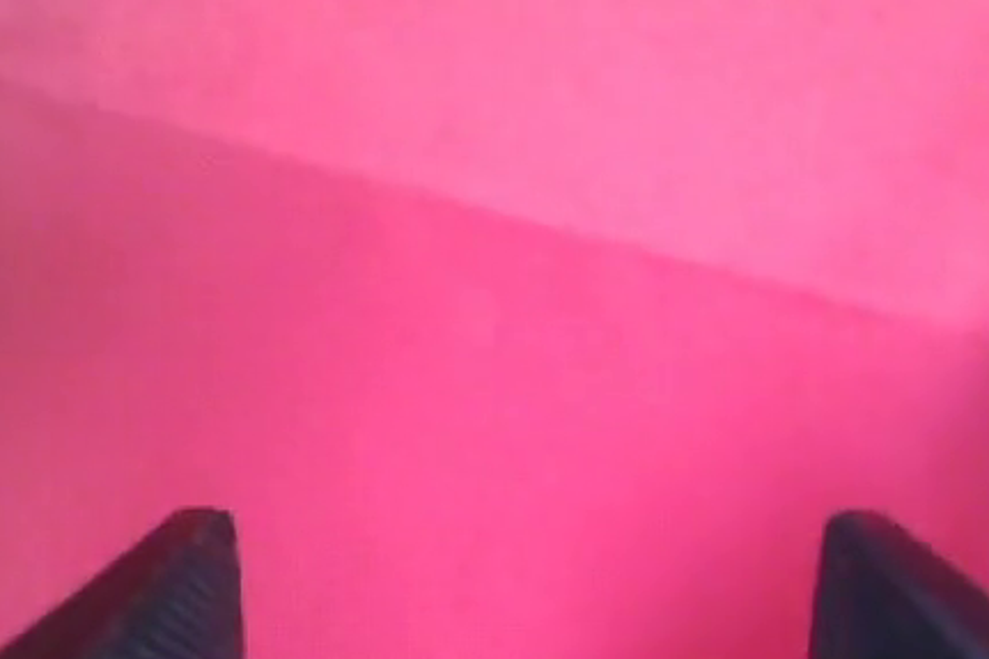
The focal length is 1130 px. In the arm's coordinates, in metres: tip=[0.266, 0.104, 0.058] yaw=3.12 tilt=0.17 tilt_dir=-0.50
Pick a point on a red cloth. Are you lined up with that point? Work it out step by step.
Red cloth: at (535, 189)
Where the gripper would land: (588, 378)
Gap right in the picture ≈ -0.010 m
Gap up in the picture ≈ 0.030 m
Picture right, in the arm's axes = (cos(yaw), sin(yaw)) = (cos(3.12), sin(3.12)) = (-1.000, 0.022)
Picture up, in the arm's axes = (-sin(yaw), cos(yaw)) = (-0.022, -1.000)
Move = gap right × picture right + gap up × picture up = -0.010 × (-1.000, 0.022) + 0.030 × (-0.022, -1.000) = (0.009, -0.030) m
New position = tip + move = (0.266, 0.104) + (0.009, -0.030) = (0.275, 0.074) m
Length of the move = √(0.009² + (-0.030)²) = 0.031 m
Lined up (within 0.02 m)? 0.031 ≥ 0.02, so no
